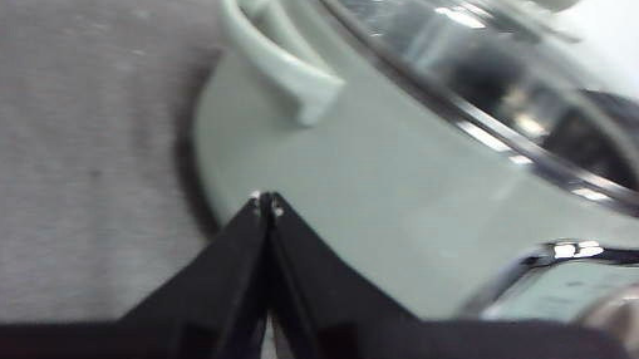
<question>Left or right: which way must the jaws travel to line up with the pot @ (412, 93)?</question>
<answer>To line up with the pot @ (412, 93), the gripper must shift right.</answer>
<question>If the gripper moves 200 mm in the direction it points, is it still short of the pot @ (412, 93), or not? Answer yes or no.</question>
<answer>no</answer>
